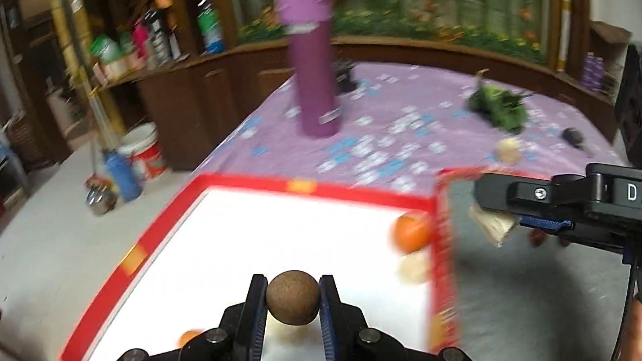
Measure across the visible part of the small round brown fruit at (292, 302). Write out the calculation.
Actual span ≈ 2.3 cm
Edges: (292, 270), (292, 325)
Span in the image = 325 - 270 = 55 px
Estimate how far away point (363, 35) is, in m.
1.135
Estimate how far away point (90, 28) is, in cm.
117.7
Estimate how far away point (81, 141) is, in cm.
275.4
